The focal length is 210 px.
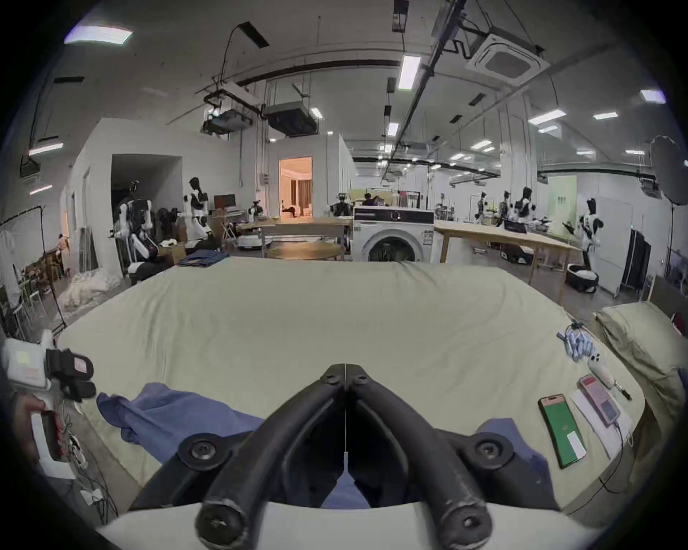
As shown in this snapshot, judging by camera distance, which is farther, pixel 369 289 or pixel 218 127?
pixel 218 127

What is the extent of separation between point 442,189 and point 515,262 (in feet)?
15.33

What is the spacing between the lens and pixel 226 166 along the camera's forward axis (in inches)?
191.57

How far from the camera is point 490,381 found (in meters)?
0.30

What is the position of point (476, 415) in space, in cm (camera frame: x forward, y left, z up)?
(24.3, -22.0, -23.4)

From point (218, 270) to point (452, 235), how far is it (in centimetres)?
151.9

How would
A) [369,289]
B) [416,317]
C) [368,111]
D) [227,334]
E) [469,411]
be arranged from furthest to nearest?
[368,111] → [369,289] → [416,317] → [227,334] → [469,411]

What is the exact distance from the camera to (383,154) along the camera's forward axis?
22.440 feet

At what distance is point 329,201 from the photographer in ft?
20.04

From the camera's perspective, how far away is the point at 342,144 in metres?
6.01

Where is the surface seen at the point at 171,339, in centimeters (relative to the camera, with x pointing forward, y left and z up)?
(39.8, 45.5, -16.9)

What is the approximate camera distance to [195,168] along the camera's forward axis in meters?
3.82

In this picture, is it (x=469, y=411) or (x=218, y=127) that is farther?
(x=218, y=127)

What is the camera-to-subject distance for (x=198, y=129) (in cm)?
380.5

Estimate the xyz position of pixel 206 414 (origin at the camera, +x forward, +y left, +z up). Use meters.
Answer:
(0.233, 0.223, -0.226)

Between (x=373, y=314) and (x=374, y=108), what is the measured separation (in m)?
7.81

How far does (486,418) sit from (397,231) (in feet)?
4.23

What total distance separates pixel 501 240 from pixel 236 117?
6136 millimetres

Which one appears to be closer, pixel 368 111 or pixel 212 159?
pixel 212 159

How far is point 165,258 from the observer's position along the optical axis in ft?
7.38

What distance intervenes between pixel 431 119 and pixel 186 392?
29.100 ft

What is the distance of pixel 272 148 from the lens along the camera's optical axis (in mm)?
5593

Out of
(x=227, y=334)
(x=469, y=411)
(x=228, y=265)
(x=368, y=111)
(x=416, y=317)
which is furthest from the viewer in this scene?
(x=368, y=111)
